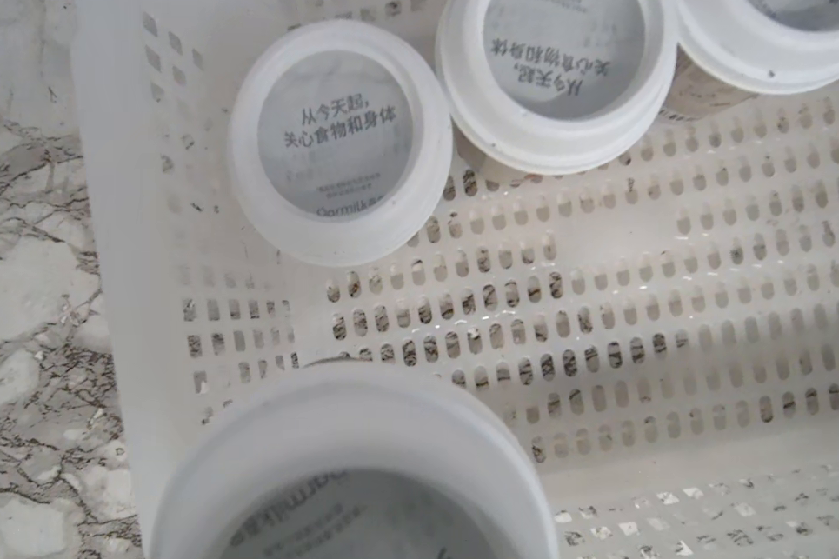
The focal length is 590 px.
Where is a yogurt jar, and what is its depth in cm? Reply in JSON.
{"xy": [339, 145], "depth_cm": 18.0}
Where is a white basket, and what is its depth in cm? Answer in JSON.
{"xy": [815, 337], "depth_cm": 24.5}
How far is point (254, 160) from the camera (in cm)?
17.8
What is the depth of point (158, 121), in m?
0.173
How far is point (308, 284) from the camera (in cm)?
25.6
